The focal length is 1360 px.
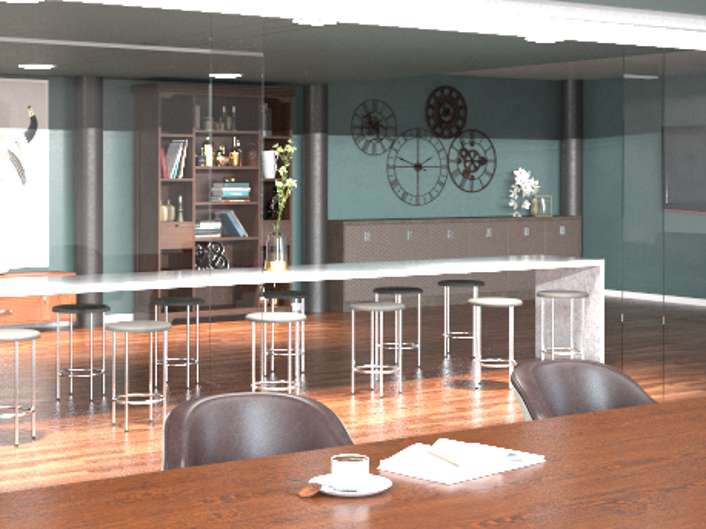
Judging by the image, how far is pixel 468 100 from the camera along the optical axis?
1353 centimetres

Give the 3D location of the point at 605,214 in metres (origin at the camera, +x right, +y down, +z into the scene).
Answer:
(2.59, -0.52, 14.02)

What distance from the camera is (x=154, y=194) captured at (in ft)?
16.7

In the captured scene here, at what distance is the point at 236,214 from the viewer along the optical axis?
5325 millimetres

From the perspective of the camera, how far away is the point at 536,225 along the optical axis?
13.6 meters

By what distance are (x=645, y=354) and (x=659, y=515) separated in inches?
179

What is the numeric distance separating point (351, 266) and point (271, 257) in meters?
0.59

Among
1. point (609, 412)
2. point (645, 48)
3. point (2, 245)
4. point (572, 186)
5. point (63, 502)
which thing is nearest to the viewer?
point (63, 502)

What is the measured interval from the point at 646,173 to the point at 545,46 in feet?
6.25

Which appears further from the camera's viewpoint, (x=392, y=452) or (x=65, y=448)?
(x=65, y=448)

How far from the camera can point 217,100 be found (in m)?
5.25

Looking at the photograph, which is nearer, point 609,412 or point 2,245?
point 609,412

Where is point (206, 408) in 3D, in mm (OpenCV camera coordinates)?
(-323, 317, 3036)

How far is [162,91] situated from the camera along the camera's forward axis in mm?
5097

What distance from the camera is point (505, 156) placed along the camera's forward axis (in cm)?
1385

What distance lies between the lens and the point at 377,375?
8.51 metres

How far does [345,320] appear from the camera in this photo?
38.2ft

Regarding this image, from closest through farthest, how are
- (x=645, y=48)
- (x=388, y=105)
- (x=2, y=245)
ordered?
1. (x=2, y=245)
2. (x=645, y=48)
3. (x=388, y=105)

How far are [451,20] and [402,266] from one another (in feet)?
8.29

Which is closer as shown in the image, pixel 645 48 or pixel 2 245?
pixel 2 245

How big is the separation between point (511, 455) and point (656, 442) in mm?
368

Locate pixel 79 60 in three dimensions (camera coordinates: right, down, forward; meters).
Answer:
(-0.99, -0.74, 4.90)

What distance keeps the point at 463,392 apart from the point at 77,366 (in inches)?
132
